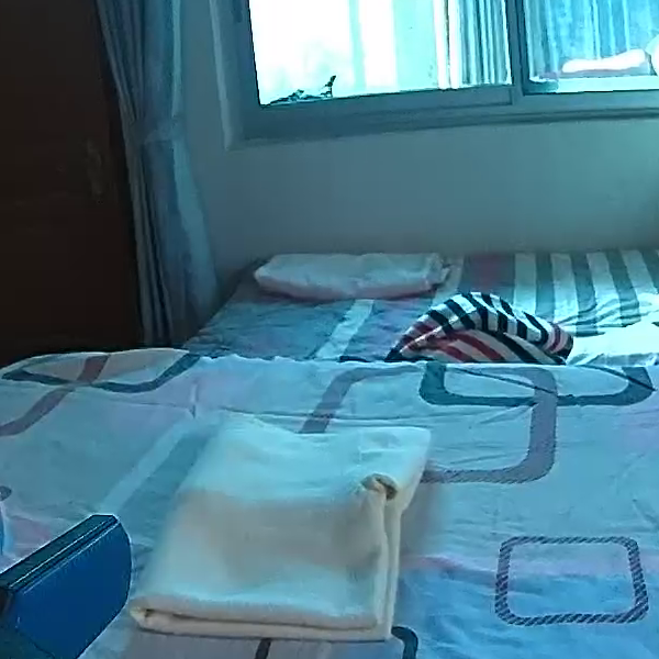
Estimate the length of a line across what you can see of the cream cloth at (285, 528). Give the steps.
True size ≈ 18.3 cm
Opposite edges: (163, 521), (401, 536)
Size in pixels = √((401 - 163)² + (536 - 521)²) = 238 px
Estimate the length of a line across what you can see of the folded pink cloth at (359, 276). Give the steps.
True size ≈ 53.2 cm
Opposite edges: (253, 278), (449, 276)
Size in pixels = √((449 - 253)² + (278 - 276)²) = 196 px
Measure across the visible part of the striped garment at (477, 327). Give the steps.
True size ≈ 27.2 cm
Opposite edges: (412, 326), (562, 329)
Size in pixels = √((562 - 412)² + (329 - 326)²) = 150 px
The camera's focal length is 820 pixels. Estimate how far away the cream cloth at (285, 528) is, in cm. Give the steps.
Distance = focal length · true size / size in pixels = 820 · 18.3 / 238 = 63.1 cm
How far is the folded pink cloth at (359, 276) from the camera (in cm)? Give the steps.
Distance = focal length · true size / size in pixels = 820 · 53.2 / 196 = 222.6 cm
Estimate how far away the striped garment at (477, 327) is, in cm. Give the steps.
Distance = focal length · true size / size in pixels = 820 · 27.2 / 150 = 148.7 cm
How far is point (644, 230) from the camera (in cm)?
234.7
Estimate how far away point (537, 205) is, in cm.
238.0
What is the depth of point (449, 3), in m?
2.355
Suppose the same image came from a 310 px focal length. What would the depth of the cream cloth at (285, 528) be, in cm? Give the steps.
Distance = focal length · true size / size in pixels = 310 · 18.3 / 238 = 23.8 cm
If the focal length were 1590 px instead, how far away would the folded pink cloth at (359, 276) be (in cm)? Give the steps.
Distance = focal length · true size / size in pixels = 1590 · 53.2 / 196 = 431.6 cm
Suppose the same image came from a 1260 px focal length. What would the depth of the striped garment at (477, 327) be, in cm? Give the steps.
Distance = focal length · true size / size in pixels = 1260 · 27.2 / 150 = 228.5 cm
